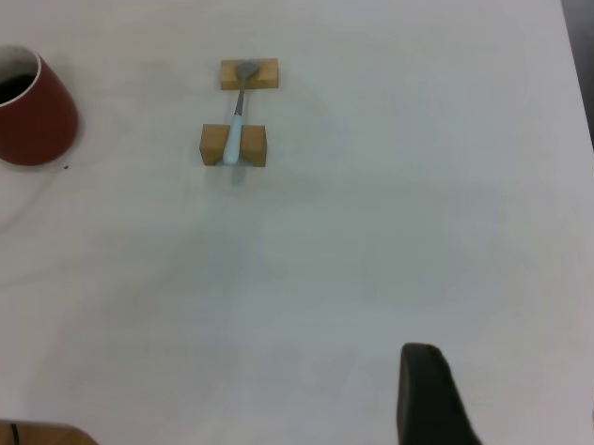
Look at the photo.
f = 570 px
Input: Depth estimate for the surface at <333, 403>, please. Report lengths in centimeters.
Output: Looks like 45.6 centimeters.
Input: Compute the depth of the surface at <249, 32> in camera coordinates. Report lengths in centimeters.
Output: Depth: 66.9 centimeters.
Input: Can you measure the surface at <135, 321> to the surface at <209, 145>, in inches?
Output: Somewhere around 7.0 inches.
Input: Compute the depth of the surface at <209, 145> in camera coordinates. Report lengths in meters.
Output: Close to 0.552 meters.
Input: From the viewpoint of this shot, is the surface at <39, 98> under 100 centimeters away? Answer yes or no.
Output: Yes.
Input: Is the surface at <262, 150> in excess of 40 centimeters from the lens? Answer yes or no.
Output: Yes.
